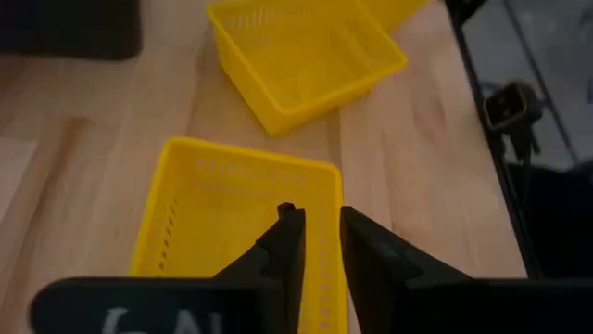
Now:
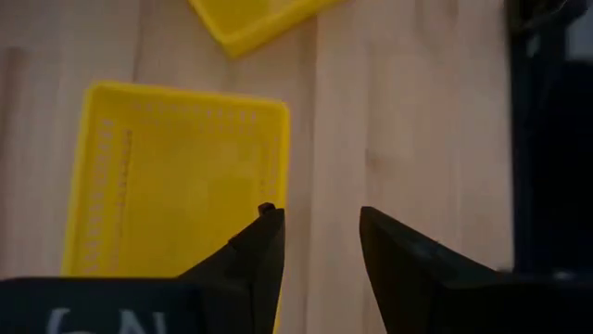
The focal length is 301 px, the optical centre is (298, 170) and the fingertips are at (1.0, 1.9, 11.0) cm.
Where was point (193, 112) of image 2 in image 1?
[250, 173]
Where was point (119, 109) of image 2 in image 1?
[183, 165]
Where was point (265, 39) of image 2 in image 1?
[300, 124]
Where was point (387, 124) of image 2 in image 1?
[406, 199]
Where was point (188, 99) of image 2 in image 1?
[252, 158]
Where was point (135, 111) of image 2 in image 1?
[197, 169]
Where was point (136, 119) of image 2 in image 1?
[199, 176]
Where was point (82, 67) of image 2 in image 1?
[140, 135]
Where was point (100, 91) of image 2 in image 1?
[176, 144]
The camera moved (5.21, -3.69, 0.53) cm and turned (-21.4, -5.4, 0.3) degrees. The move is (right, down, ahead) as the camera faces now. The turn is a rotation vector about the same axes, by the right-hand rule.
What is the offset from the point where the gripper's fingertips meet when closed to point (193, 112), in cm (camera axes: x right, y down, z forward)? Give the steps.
Same point in image 1: (250, 173)
Lens distortion: small
Corrected for the turn = (250, 173) rotated by (21.4, 5.4, -0.3) degrees = (276, 56)
Shift in x = 276 - 193 = 83 px
Pixels from centre = 276 - 298 = -22 px
Depth = (focal length * move right - pixels from centre * move ahead) / shift = (301 * 5.21 - (-22) * 0.53) / 83 = (1568.21 - (-11.66)) / 83 = 1579.87 / 83 = 19.0 cm
Right of the camera = (x - centre x) * depth / focal length = (193 - 298) * 19.0 / 301 = -6.6 cm
Down from the camera = (y - centre y) * depth / focal length = (112 - 170) * 19.0 / 301 = -3.7 cm
From the fingertips = (right, down, depth) - fingertips = (-6.6, -3.7, 19.0) - (1.0, 1.9, 11.0) = (-7.6, -5.6, 8.0) cm
Between the fingers? no
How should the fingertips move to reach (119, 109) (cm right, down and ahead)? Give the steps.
Same point in image 1: (183, 165)
Lens distortion: small
Corrected for the turn = (183, 165) rotated by (21.4, 5.4, -0.3) degrees = (207, 49)
Shift in x = 207 - 119 = 88 px
Pixels from centre = 207 - 298 = -91 px
Depth = (focal length * move right - pixels from centre * move ahead) / shift = (301 * 5.21 - (-91) * 0.53) / 88 = (1568.21 - (-48.23)) / 88 = 1616.44 / 88 = 18.4 cm
Right of the camera: about -11.1 cm
Down from the camera: about -3.7 cm
From the fingertips = (right, down, depth) - fingertips = (-11.1, -3.7, 18.4) - (1.0, 1.9, 11.0) = (-12.1, -5.6, 7.4) cm
Between the fingers? no
